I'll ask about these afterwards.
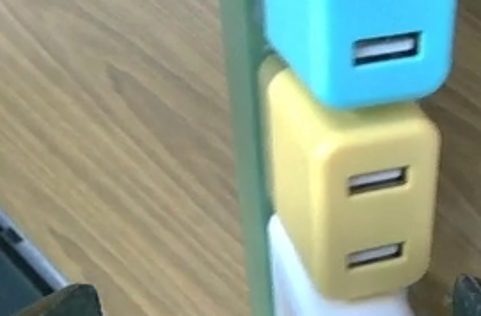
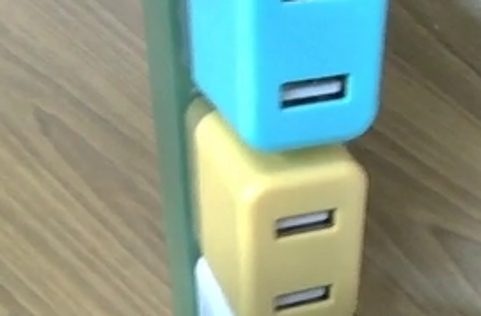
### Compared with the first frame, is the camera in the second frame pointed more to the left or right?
Right

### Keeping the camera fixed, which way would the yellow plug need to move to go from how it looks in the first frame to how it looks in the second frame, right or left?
Left

